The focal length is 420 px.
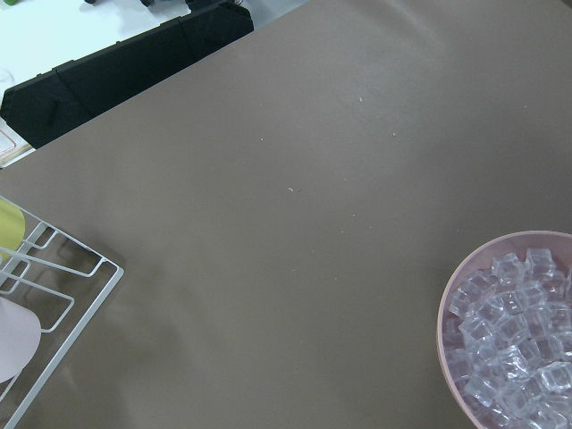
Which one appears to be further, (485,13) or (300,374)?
(485,13)

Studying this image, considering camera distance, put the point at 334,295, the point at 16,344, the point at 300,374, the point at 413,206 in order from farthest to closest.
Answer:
1. the point at 413,206
2. the point at 334,295
3. the point at 300,374
4. the point at 16,344

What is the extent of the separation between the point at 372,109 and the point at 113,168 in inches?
14.05

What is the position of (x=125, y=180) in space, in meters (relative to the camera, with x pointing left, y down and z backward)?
(0.213, -0.049, -0.550)

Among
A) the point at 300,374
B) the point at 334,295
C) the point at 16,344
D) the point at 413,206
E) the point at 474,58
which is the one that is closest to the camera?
the point at 16,344

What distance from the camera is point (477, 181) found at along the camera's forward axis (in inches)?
19.92

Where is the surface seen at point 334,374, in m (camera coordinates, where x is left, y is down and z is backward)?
(-0.050, 0.165, -0.433)

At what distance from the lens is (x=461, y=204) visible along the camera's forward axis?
496 millimetres

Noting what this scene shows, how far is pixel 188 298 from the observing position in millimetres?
479

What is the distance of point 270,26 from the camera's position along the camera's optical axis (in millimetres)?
638

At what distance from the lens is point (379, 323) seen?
17.70 inches

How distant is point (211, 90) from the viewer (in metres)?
0.599

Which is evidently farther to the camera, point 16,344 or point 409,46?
point 409,46

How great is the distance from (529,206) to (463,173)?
83mm

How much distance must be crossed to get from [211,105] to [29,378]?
1.318 ft

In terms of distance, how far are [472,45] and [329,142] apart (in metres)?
0.258

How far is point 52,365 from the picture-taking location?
17.91 inches

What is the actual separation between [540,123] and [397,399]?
0.387m

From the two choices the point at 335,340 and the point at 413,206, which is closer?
the point at 335,340

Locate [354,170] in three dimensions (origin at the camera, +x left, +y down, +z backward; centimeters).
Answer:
(-8.6, -5.9, -52.7)

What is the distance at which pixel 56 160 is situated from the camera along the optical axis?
57.3 centimetres

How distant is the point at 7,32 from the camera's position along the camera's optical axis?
83.5 centimetres

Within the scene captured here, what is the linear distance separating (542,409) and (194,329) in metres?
0.341
